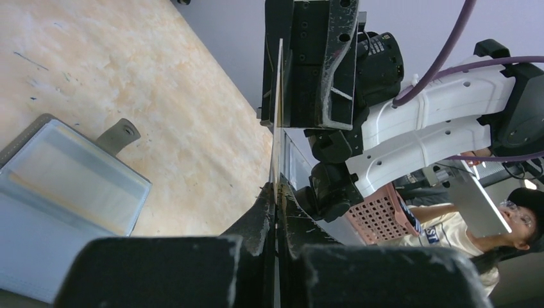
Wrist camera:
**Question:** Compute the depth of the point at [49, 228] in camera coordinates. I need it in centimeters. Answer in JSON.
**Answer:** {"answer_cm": 16.6}

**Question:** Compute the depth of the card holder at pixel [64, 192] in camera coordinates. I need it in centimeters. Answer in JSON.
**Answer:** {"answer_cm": 19.6}

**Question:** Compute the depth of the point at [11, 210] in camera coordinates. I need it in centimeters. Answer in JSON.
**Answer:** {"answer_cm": 15.4}

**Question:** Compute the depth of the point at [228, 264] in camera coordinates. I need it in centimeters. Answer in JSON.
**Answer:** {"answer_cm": 3.1}

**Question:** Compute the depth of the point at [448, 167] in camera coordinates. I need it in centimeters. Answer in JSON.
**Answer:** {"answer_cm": 97.0}

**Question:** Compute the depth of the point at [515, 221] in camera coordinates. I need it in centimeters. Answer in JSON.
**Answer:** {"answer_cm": 90.6}

